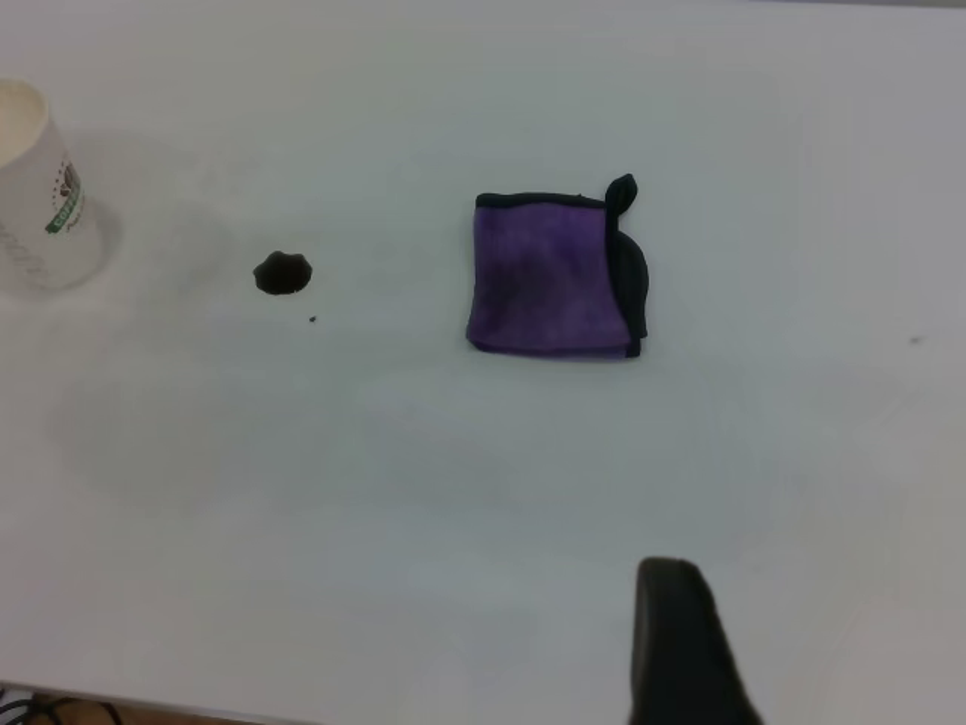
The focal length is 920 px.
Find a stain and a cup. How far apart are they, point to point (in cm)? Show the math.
Stain: pixel (283, 272), depth ~ 61.1 cm
Cup: pixel (52, 242), depth ~ 58.3 cm
Gap across the image ~ 13.9 cm
Depth gap = 61.1 - 58.3 = 2.8 cm
Straight-line distance = sqrt(gap across the image**2 + depth gap**2) = sqrt(13.9**2 + 2.8**2) = 14.2 cm
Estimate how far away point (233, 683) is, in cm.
47.6
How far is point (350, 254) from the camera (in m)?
0.613
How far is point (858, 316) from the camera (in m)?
0.557
